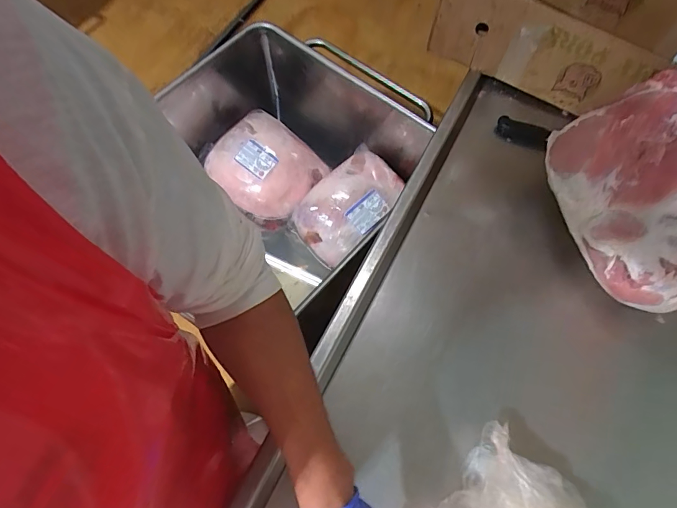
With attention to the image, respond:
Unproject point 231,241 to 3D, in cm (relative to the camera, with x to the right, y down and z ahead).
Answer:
(-9.3, -1.1, 36.7)

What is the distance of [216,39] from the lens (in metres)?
2.25

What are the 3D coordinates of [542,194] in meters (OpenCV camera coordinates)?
(0.383, -0.111, 0.792)

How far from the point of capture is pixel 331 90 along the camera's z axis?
127.3 centimetres

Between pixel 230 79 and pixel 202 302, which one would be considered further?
pixel 230 79

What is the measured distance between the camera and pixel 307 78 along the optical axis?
3.966ft

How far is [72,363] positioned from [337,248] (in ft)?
3.04

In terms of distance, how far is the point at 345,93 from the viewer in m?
1.23

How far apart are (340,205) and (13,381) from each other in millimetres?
939

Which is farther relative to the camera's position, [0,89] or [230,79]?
[230,79]

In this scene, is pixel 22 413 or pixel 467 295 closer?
pixel 22 413

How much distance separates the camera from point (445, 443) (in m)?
0.61

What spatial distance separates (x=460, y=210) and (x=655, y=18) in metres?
0.41

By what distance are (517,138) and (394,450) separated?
60.5 cm

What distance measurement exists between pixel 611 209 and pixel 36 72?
654 millimetres

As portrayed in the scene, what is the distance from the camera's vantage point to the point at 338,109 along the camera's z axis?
130.6 cm

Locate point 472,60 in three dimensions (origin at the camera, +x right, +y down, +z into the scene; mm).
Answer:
(276, -397, 864)

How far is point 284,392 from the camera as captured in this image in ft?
1.29

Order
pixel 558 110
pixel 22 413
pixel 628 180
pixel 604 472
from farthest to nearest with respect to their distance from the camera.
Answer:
1. pixel 558 110
2. pixel 604 472
3. pixel 628 180
4. pixel 22 413

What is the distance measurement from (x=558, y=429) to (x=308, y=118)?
1141mm

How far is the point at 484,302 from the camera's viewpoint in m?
0.77

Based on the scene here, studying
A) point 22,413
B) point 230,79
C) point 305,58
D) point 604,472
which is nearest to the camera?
point 22,413

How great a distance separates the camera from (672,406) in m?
0.63
